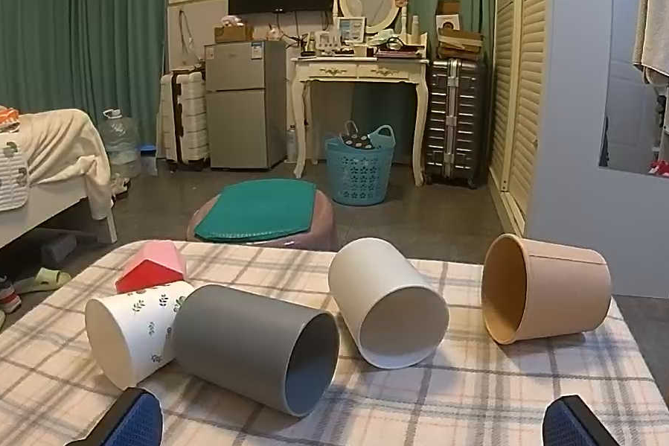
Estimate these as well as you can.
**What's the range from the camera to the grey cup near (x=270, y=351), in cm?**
26.3 cm.

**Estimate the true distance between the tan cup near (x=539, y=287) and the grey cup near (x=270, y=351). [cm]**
19.4 cm.

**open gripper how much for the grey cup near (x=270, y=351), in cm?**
6.6 cm.

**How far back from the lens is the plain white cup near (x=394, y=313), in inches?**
12.6 in.

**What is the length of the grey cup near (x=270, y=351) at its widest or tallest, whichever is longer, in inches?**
4.5 in.

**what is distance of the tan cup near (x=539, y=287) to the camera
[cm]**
31.5 cm.

